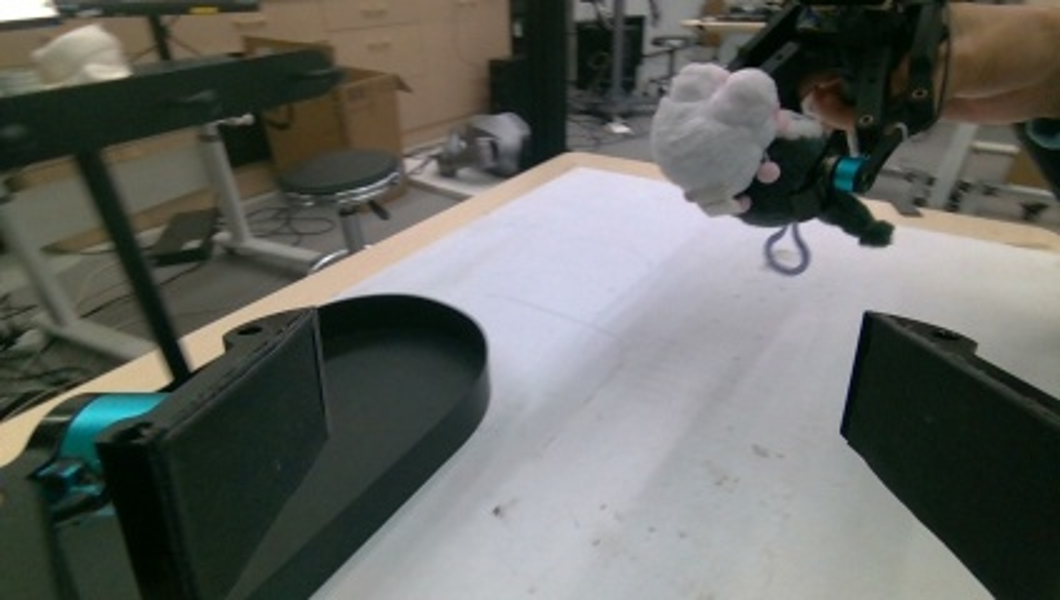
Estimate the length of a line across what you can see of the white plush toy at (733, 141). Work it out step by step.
Physical size ≈ 5.9 cm
Endpoints: (674, 85), (772, 178)
Size in pixels = √((772 − 674)² + (178 − 85)²) = 135 px
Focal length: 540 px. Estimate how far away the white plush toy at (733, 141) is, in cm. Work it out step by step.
Depth = focal length × physical size ÷ size in pixels = 540 × 5.9 ÷ 135 = 23.6 cm
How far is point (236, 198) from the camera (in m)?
1.850
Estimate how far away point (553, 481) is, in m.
0.281
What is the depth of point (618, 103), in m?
3.684
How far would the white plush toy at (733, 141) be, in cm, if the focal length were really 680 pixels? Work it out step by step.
Depth = focal length × physical size ÷ size in pixels = 680 × 5.9 ÷ 135 = 29.7 cm
